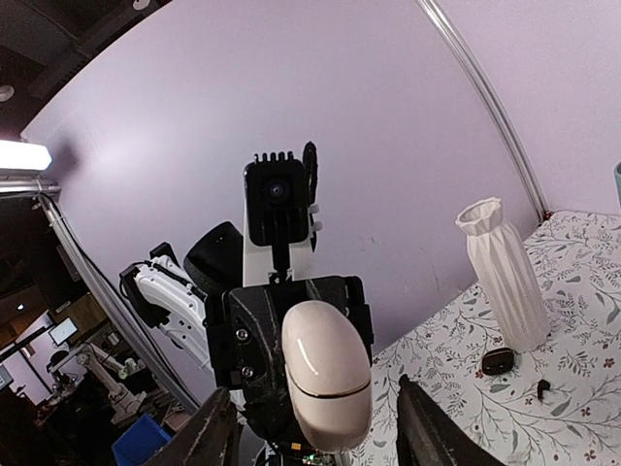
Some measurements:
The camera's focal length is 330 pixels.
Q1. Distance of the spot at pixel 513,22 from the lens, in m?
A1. 0.484 meters

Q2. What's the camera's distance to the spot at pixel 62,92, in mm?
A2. 603 millimeters

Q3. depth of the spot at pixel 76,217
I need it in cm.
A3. 64.7 centimeters

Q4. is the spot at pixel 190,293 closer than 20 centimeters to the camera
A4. no

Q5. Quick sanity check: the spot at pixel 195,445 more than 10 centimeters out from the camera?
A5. no

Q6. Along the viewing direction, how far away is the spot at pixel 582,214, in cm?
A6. 59.0 centimeters

